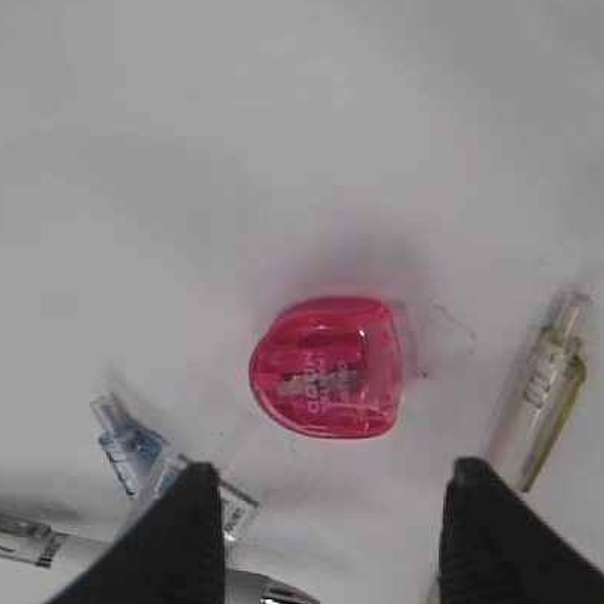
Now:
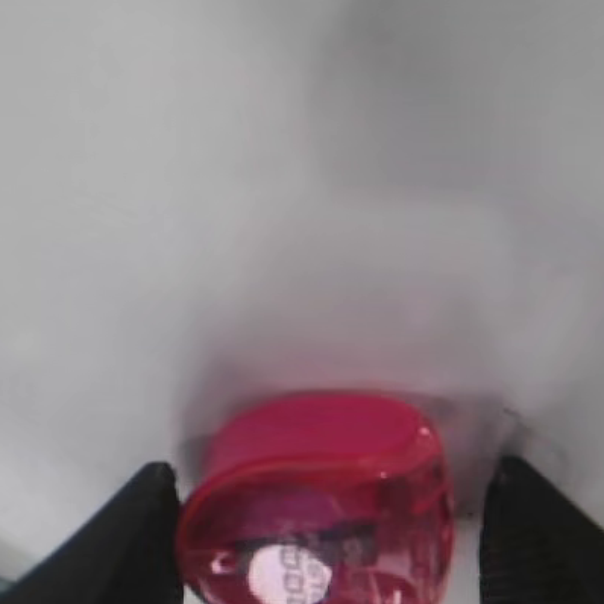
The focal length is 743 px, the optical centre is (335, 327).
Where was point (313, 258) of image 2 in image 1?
[328, 218]
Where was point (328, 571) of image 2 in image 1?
[332, 389]
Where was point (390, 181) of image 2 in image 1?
[366, 175]
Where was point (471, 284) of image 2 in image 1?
[411, 230]
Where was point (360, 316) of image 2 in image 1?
[354, 251]
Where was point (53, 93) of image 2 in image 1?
[200, 136]
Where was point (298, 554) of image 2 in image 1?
[316, 379]
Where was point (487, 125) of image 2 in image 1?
[413, 145]
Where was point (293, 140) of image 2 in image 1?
[317, 155]
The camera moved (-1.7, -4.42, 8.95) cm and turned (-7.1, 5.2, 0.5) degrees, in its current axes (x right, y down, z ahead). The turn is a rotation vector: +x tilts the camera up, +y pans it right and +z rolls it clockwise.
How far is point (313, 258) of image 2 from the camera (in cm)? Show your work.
Same point in image 1: (328, 218)
Lens distortion: small
With the camera's turn undone = (328, 218) rotated by (7.1, -5.2, -0.5) degrees = (258, 121)
Parallax in y = 121 − 258 = -137 px
Pixels from centre = 121 − 327 = -206 px
Depth = (focal length × move down − pixels from centre × move ahead) / parallax = (743 × (-4.42) − (-206) × 8.95) / (-137) = (-3284.06 − (-1843.7)) / (-137) = -1440.36 / (-137) = 10.5 cm
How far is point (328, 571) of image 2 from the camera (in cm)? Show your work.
Same point in image 1: (332, 389)
Lens distortion: small
With the camera's turn undone = (332, 389) rotated by (7.1, -5.2, -0.5) degrees = (265, 297)
Parallax in y = 297 − 571 = -274 px
Pixels from centre = 297 − 327 = -30 px
Depth = (focal length × move down − pixels from centre × move ahead) / parallax = (743 × (-4.42) − (-30) × 8.95) / (-274) = (-3284.06 − (-268.5)) / (-274) = -3015.56 / (-274) = 11.0 cm
